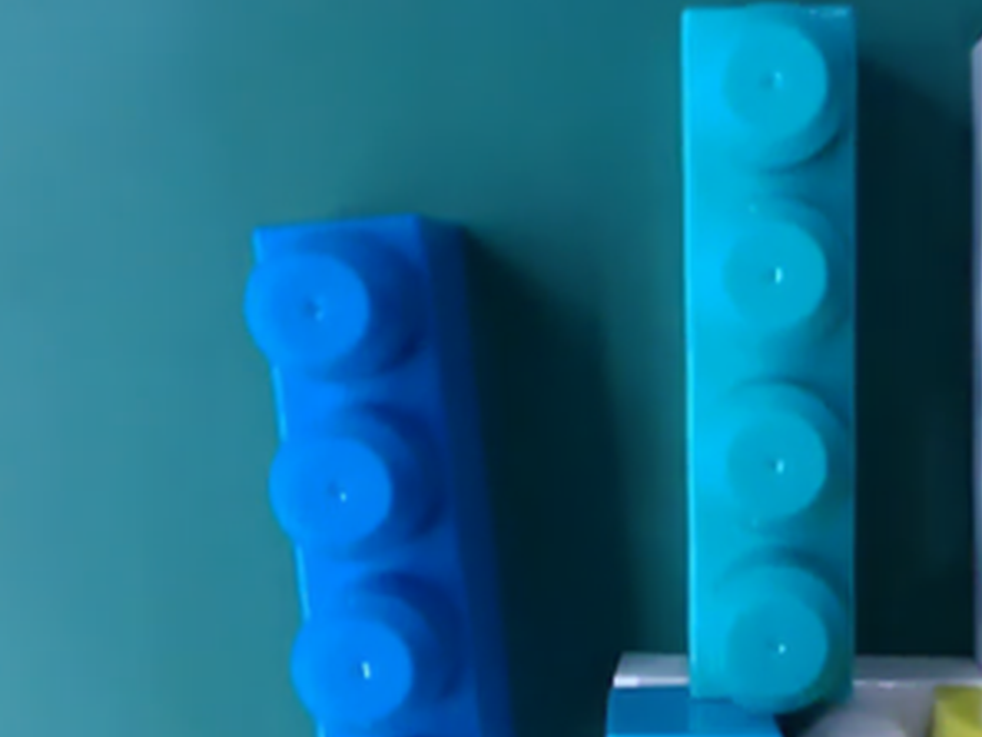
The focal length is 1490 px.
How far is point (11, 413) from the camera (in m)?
0.32
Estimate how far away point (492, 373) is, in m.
0.32
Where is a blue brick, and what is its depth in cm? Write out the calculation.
Pixel: (764, 54)
Edge pixels: (688, 358), (854, 358)
Span in pixels = 854 − 688 = 166 px
Physical span ≈ 3.0 cm
Distance = focal length × physical span / span in pixels = 1490 × 3.0 / 166 = 26.9 cm
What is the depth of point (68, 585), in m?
0.33
